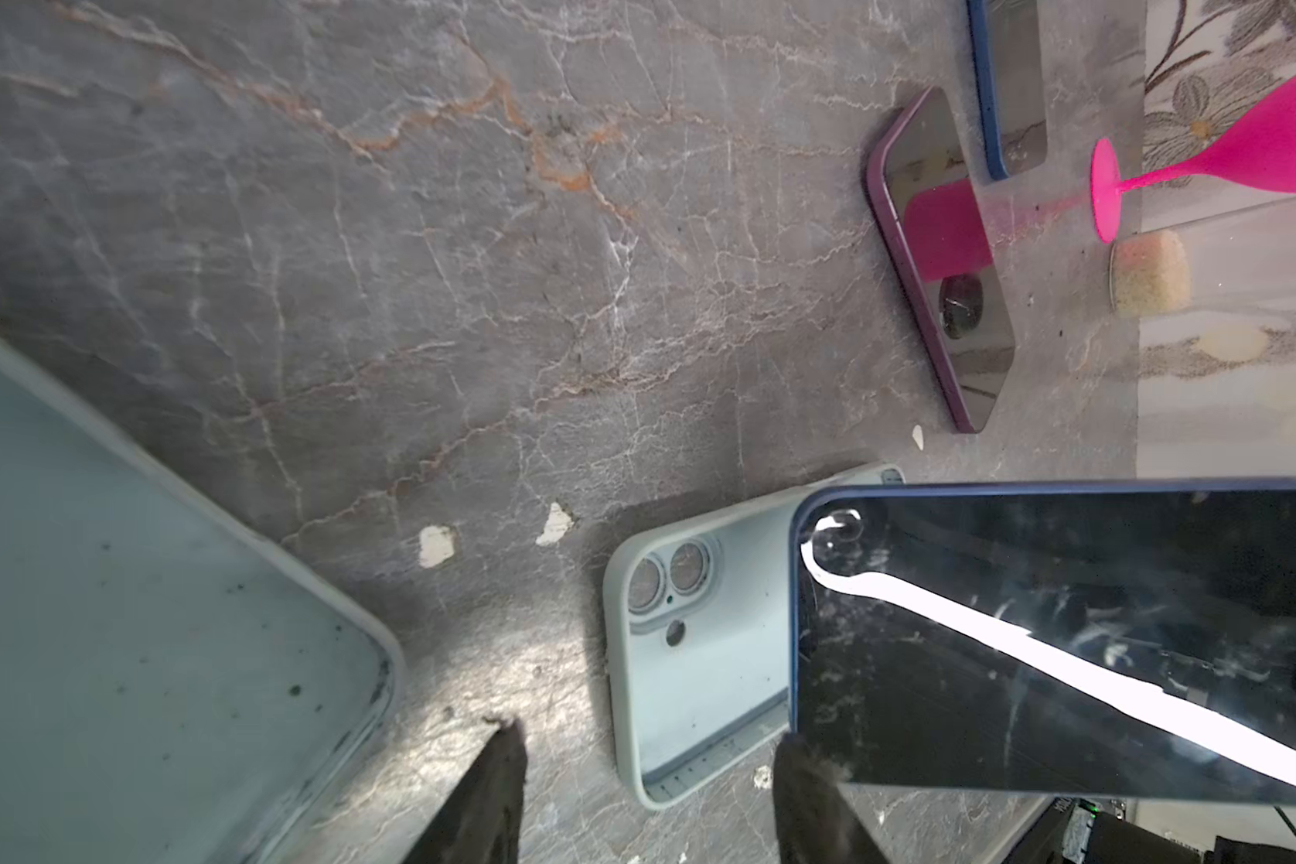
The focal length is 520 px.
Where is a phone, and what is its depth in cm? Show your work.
Location: (919, 185)
Edge pixels: (899, 116), (986, 422)
Size in the image = √((986 - 899)² + (422 - 116)²) = 318 px
Actual size ≈ 14.8 cm
Distance from the camera = focal length × actual size / size in the image = 520 × 14.8 / 318 = 24.2 cm
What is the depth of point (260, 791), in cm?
10.0
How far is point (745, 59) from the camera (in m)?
0.17
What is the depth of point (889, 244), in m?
0.22
